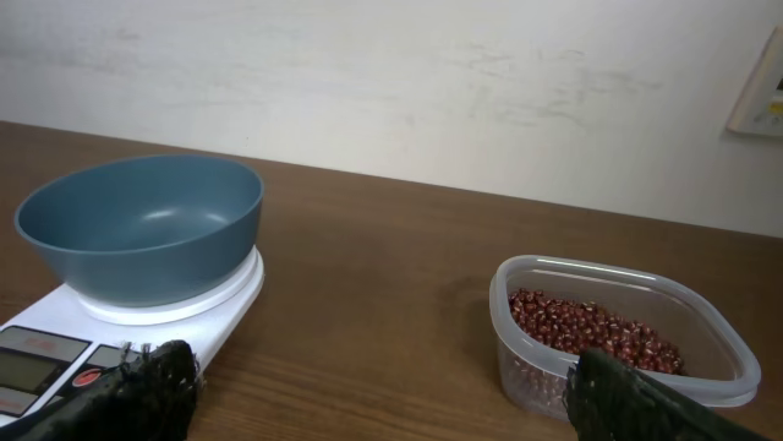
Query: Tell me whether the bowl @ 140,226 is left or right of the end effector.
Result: Left.
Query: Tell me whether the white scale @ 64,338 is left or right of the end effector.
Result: Left.
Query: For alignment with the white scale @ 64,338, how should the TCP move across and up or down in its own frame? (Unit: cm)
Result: 23.3 cm left; 12.3 cm down.
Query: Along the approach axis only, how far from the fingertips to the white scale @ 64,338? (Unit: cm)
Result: ~14.7 cm.
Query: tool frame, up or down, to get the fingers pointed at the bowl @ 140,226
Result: Down.
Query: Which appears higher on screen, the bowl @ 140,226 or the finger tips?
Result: The bowl @ 140,226.
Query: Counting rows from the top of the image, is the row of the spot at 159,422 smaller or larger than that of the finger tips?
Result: Larger.
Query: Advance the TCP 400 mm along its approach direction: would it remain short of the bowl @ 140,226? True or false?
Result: False.
